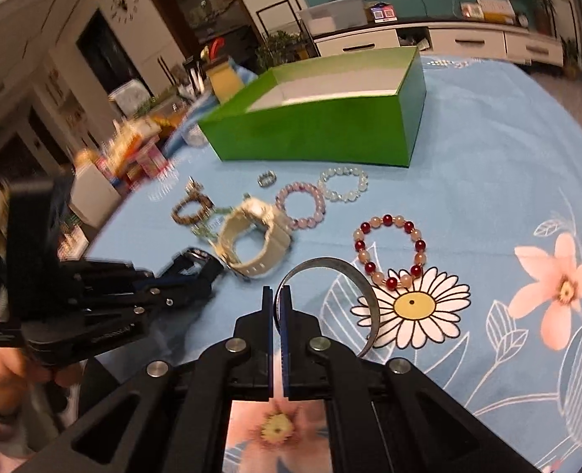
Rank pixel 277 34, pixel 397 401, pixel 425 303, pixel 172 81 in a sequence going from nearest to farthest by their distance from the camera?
pixel 397 401
pixel 425 303
pixel 277 34
pixel 172 81

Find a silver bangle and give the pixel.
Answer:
(351,275)

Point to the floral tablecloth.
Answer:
(511, 190)

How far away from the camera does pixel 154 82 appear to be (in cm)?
240.6

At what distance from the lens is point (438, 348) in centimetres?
11.9

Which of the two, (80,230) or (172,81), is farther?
(172,81)

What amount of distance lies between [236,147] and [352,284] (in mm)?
247

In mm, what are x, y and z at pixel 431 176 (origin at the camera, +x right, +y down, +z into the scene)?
(126, -52, 201)

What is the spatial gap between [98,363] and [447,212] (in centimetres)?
36.6

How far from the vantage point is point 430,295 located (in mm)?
141

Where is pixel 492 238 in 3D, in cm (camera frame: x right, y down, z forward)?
(14.5, 0.3, 14.3)

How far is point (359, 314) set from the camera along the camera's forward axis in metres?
0.15

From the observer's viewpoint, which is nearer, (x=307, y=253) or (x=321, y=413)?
(x=321, y=413)

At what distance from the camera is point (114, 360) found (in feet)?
0.63

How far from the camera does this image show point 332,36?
1.38m

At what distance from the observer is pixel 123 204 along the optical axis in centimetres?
44.7

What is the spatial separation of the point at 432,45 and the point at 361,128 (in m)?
1.80

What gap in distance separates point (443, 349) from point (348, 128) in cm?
19.5

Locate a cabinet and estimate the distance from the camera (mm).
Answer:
[449, 40], 1095 mm

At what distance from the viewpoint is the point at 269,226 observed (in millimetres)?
191
